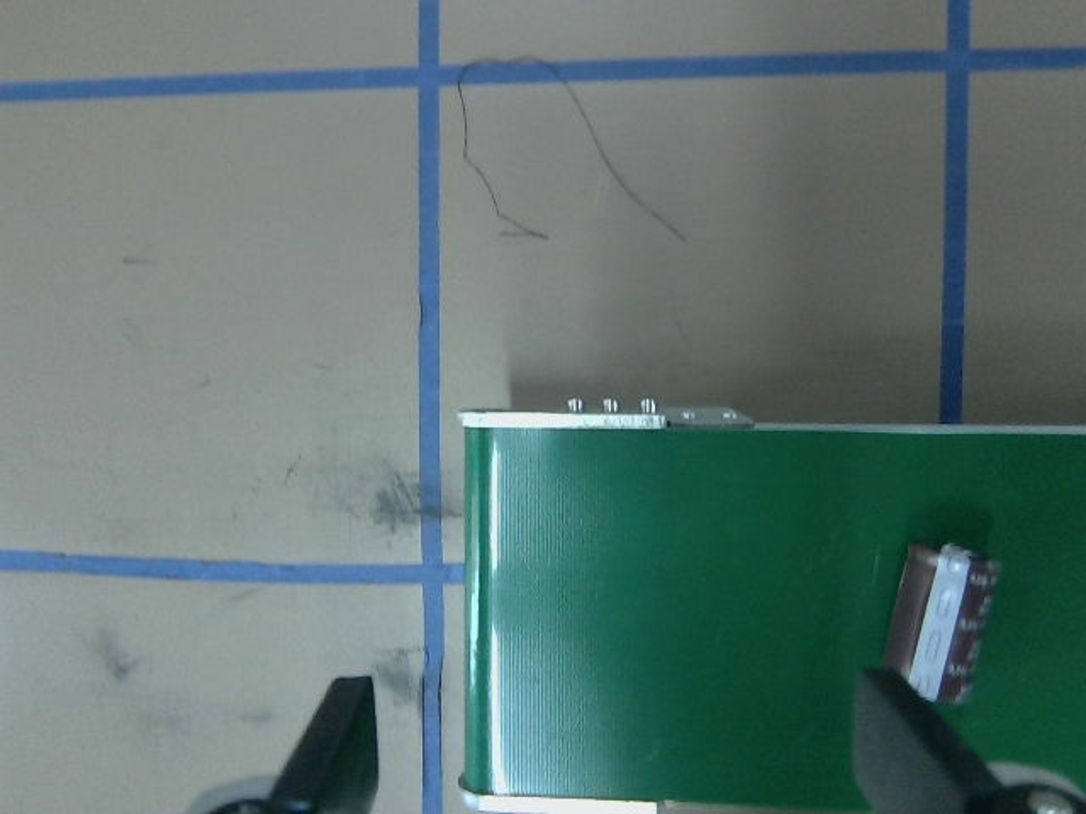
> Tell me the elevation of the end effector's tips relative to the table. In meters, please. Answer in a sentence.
The tips are 0.217m up.
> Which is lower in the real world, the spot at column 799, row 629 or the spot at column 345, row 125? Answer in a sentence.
It's the spot at column 345, row 125.
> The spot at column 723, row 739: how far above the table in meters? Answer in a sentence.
It's 0.066m up.
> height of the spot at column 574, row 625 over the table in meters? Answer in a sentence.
Its height is 0.066m.
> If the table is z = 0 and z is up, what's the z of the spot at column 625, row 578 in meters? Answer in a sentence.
Its height is 0.065m.
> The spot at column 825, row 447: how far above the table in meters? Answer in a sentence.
It's 0.065m up.
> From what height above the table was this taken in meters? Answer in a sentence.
The camera is at 0.375m.
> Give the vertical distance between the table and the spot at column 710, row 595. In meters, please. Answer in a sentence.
Its height is 0.065m.
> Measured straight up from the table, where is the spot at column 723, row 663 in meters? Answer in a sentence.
It's 0.065m up.
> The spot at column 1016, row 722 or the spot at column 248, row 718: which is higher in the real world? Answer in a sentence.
It's the spot at column 1016, row 722.
